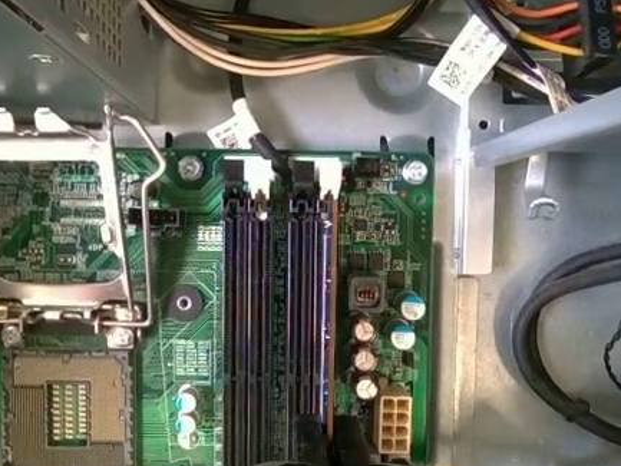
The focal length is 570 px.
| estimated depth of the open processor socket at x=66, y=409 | 18.0 cm |
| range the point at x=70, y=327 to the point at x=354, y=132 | 11.4 cm |
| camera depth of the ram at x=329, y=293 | 17.3 cm |
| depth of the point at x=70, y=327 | 17.8 cm |
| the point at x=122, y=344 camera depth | 18.0 cm |
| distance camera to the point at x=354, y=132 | 19.5 cm |
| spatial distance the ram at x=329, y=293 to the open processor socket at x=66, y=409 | 9.4 cm |
